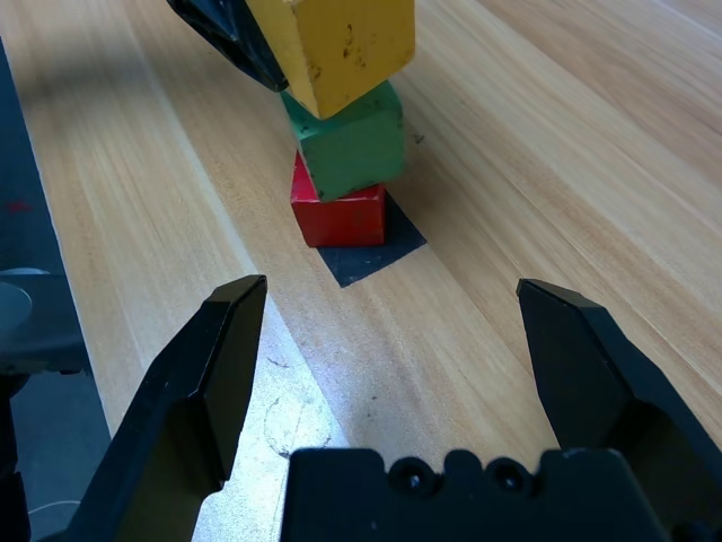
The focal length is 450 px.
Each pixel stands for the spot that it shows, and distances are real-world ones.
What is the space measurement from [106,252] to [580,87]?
11.12 inches

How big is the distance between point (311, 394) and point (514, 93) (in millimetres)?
205

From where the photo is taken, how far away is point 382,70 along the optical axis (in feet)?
0.485

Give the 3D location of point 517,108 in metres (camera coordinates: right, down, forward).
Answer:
(0.093, -0.093, 0.253)

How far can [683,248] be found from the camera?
0.198 m

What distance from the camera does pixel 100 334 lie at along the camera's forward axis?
21.8cm

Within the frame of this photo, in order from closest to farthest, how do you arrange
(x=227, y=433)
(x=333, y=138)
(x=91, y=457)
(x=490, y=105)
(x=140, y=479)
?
1. (x=140, y=479)
2. (x=227, y=433)
3. (x=333, y=138)
4. (x=490, y=105)
5. (x=91, y=457)

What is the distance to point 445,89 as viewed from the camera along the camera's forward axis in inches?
10.55

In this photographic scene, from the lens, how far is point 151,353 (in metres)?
0.209

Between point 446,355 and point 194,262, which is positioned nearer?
point 446,355

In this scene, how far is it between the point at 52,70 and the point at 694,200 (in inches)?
16.56

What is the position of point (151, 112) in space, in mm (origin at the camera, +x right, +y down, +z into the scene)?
(-135, -105, 293)

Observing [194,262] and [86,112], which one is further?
[86,112]

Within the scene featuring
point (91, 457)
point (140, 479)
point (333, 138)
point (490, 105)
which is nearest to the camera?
point (140, 479)

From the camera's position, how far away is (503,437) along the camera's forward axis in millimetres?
171

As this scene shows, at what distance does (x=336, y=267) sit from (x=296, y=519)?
16.8cm

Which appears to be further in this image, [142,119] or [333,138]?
[142,119]

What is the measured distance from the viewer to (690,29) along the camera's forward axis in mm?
260

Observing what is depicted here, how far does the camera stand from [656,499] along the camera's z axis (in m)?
0.077

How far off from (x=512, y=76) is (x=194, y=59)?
21.7 cm

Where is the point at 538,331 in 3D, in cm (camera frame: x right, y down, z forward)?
(4.8, 1.6, 11.7)

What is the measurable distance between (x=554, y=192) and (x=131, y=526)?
22.1 centimetres

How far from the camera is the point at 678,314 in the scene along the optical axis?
0.184m
